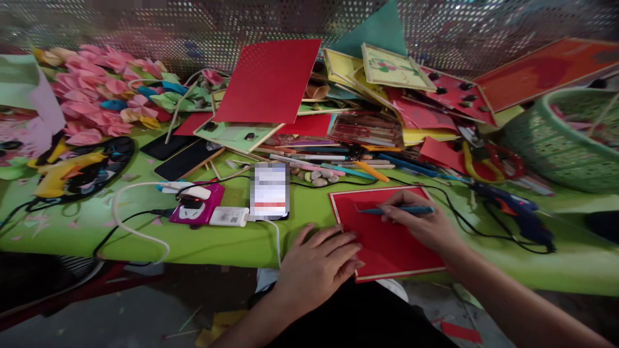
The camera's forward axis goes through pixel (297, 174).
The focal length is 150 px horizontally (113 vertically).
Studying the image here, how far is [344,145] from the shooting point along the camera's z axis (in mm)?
349

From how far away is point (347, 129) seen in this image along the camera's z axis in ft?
1.19

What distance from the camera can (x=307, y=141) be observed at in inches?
14.32

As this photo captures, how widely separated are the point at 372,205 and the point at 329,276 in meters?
0.17

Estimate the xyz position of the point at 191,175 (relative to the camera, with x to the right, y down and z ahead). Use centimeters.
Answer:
(-22.6, 0.4, 32.7)

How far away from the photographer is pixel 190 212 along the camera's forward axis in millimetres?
257

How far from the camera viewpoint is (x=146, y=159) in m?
0.35

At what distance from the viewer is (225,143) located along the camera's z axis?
30.8cm

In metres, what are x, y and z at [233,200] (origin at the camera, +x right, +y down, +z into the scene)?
(-0.123, 0.069, 0.298)

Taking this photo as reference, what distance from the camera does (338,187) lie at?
1.035 feet

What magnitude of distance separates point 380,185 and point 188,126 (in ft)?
1.63

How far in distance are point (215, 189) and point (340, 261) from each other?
0.25 metres

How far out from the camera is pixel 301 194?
30.7cm

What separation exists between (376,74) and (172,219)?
507mm

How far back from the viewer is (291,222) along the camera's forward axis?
0.28 m

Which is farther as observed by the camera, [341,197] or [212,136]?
[212,136]

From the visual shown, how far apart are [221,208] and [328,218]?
0.19 metres

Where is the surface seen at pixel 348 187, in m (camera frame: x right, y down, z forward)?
(0.107, 0.037, 0.316)

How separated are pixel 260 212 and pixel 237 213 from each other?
0.125ft
